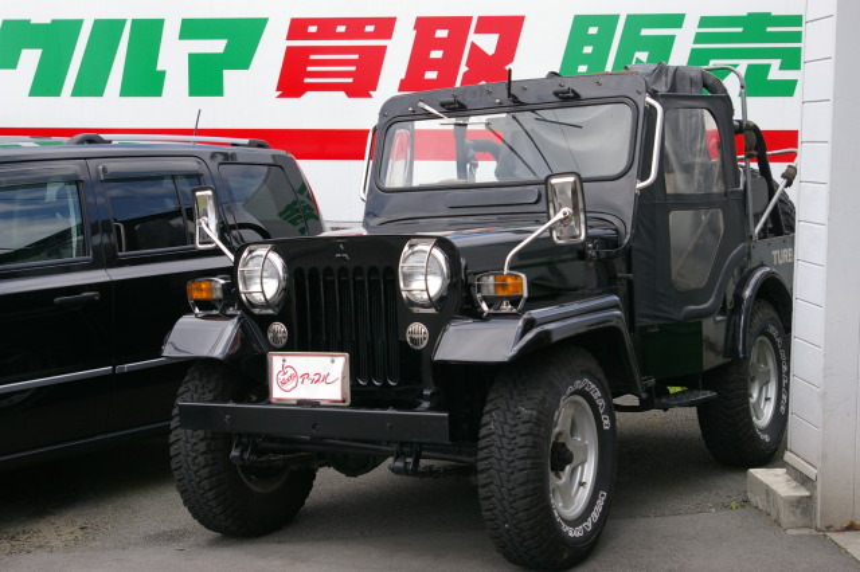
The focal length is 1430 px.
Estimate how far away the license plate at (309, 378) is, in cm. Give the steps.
Edges: (268, 377), (350, 379)
Physical span ≈ 27.3 cm
Apparent span = √((350 − 268)² + (379 − 377)²) = 82 px
Distance = focal length × physical span / apparent span = 1430 × 27.3 / 82 = 476.1 cm
